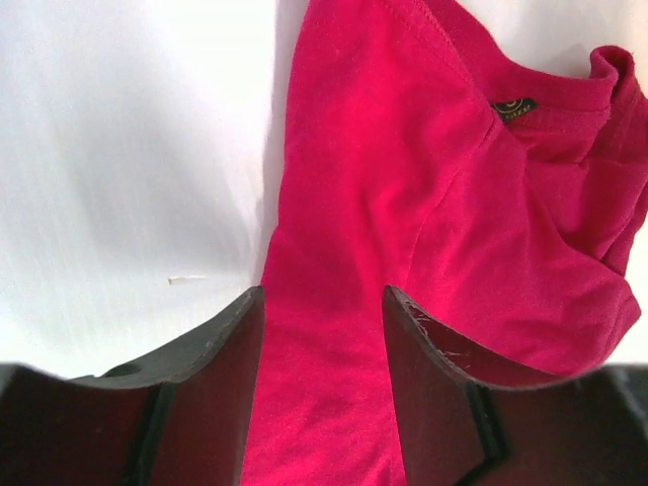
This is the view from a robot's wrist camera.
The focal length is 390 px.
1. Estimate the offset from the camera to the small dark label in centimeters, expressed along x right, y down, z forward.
[7.9, -5.7, 16.8]
